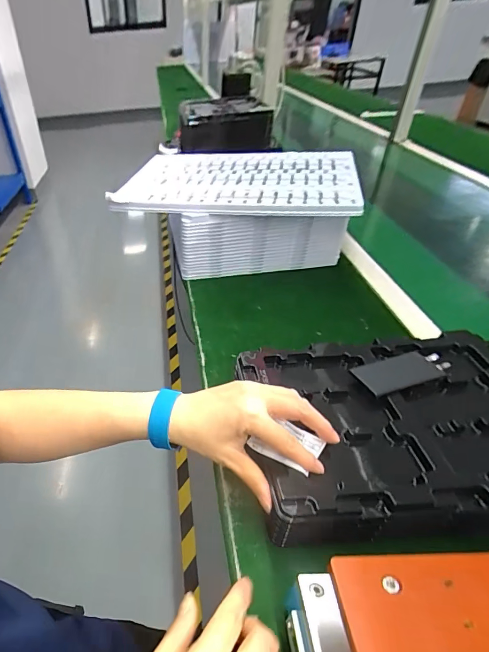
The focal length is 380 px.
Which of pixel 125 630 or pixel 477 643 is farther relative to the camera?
pixel 125 630

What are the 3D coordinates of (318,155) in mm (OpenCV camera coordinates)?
(119, -305, 907)

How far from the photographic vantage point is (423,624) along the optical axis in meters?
0.175

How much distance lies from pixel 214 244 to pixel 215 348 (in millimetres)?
227

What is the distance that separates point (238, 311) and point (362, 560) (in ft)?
1.536

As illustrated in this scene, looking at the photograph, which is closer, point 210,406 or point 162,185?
point 210,406

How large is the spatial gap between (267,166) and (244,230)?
0.224 meters

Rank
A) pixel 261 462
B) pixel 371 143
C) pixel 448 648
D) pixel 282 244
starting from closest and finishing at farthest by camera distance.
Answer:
pixel 448 648
pixel 261 462
pixel 282 244
pixel 371 143

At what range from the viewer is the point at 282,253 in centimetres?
74.0

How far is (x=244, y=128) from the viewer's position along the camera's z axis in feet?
3.638

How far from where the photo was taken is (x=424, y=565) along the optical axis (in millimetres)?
199

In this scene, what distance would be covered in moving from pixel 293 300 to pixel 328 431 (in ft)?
1.147

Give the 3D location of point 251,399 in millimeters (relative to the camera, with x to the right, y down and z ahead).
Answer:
(2, 67, 318)

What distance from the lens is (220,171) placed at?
84.6 centimetres

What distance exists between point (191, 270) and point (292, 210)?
0.620 feet

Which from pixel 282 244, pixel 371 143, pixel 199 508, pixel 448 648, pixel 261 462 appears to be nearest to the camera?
pixel 448 648

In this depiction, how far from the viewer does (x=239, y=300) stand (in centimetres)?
66.1

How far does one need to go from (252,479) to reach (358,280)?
496 millimetres

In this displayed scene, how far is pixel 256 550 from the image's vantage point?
299 mm

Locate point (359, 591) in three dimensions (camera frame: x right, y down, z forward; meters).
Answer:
(0.060, 0.142, 0.186)

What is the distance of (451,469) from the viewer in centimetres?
33.6

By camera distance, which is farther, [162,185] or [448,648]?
[162,185]

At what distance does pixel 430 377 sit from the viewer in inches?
16.82
